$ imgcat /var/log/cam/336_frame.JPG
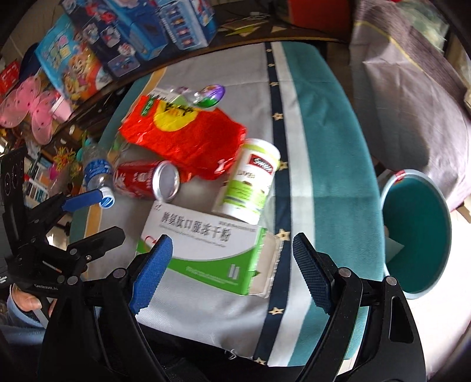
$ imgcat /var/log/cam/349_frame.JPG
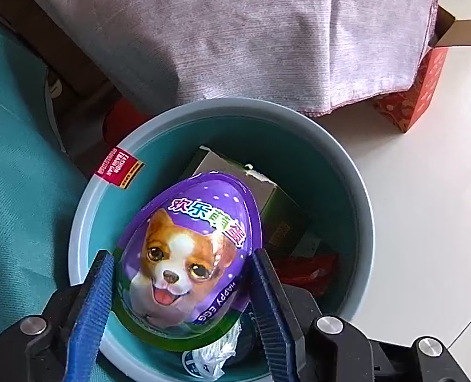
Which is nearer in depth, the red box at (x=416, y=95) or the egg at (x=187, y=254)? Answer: egg
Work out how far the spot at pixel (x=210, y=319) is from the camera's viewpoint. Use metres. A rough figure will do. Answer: 0.11
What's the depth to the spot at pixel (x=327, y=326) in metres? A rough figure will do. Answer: 0.08
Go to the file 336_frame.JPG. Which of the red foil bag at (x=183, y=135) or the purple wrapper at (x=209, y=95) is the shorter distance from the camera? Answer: red foil bag
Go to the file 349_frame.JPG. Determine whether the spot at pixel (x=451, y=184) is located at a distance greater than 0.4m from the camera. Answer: Yep.
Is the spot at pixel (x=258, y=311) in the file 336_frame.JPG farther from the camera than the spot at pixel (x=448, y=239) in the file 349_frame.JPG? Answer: Nope.
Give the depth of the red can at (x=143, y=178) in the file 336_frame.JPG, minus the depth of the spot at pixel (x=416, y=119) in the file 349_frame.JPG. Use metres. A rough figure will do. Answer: -0.47
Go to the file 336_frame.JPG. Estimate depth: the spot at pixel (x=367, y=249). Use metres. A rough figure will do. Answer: 0.16
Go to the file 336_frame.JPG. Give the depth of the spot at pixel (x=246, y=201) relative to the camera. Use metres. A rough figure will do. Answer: 0.18
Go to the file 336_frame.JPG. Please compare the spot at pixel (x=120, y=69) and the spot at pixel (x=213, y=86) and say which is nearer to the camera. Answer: spot at pixel (x=213, y=86)
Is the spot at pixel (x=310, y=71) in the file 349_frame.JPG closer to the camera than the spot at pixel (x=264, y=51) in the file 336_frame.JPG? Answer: Yep.
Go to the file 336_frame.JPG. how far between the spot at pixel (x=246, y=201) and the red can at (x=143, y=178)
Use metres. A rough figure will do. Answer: 0.13
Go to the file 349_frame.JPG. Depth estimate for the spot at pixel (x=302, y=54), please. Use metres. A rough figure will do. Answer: 0.30
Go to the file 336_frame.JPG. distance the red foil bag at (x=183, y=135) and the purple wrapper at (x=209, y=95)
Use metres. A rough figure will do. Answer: 0.13
